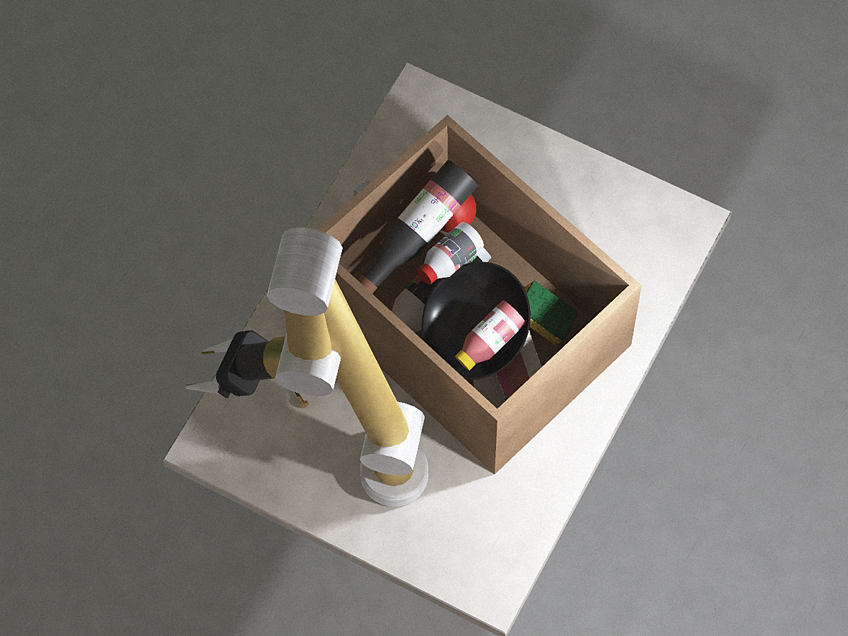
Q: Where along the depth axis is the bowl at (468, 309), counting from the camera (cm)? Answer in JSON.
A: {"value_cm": 362}
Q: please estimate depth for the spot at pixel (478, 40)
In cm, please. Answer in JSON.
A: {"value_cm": 492}
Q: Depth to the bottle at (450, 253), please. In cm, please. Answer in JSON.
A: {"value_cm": 356}
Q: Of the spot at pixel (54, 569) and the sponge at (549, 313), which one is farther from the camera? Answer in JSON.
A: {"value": "spot at pixel (54, 569)"}
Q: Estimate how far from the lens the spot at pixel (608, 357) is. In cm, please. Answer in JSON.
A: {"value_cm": 366}
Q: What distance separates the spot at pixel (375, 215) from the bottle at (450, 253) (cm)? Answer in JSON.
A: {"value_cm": 16}
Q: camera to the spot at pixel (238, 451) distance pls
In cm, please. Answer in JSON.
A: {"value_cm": 365}
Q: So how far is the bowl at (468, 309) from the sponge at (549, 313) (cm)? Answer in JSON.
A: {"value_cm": 13}
